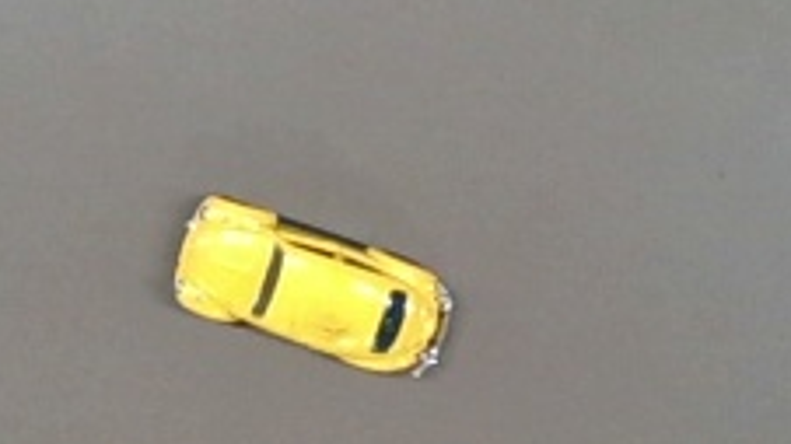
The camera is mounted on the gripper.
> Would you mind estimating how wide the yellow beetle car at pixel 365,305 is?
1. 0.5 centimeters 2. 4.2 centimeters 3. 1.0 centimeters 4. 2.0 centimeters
2.
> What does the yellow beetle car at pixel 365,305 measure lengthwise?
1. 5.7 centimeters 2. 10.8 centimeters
2.
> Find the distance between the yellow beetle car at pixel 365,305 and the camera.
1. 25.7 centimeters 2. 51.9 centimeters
2.
